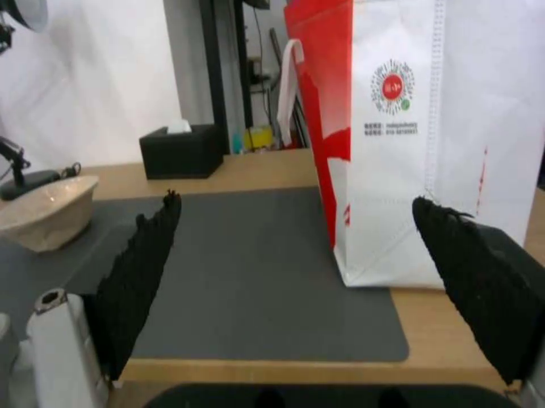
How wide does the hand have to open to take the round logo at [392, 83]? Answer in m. 0.046
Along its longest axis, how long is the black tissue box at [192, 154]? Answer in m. 0.229
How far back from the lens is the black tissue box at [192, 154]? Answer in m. 0.756
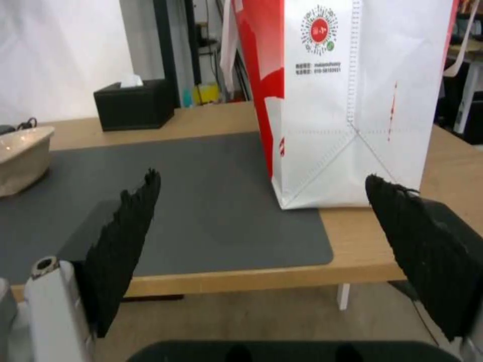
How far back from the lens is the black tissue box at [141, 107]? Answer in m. 0.732
